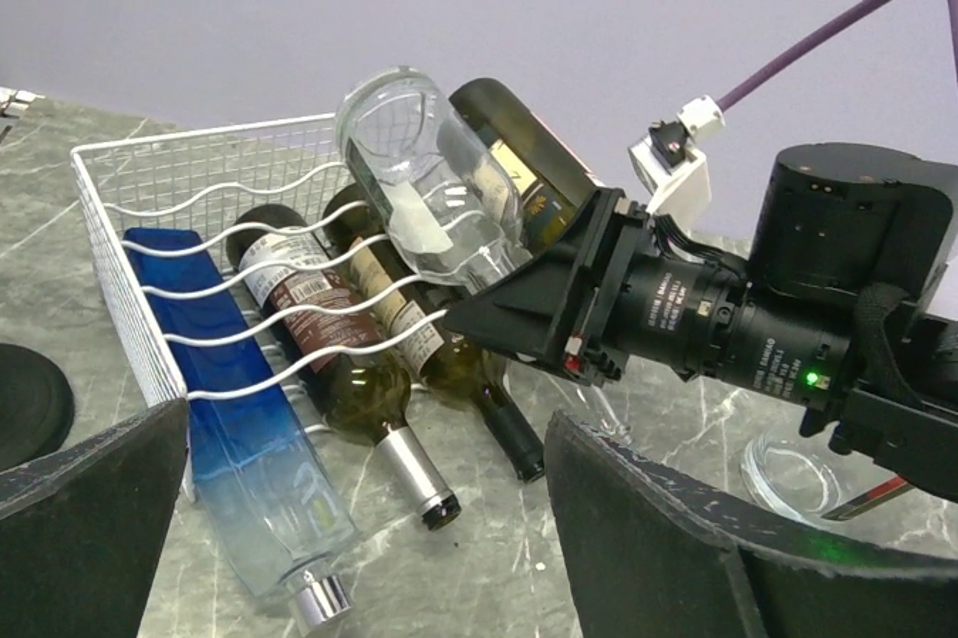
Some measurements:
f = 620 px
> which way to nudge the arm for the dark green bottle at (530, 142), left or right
Right.
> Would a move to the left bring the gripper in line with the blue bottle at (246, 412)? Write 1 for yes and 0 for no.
1
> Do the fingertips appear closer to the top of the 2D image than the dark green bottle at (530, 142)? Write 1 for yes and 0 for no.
0.
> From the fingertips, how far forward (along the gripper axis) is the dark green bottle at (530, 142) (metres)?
0.339 m.
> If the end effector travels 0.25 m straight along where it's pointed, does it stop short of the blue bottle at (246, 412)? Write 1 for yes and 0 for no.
0
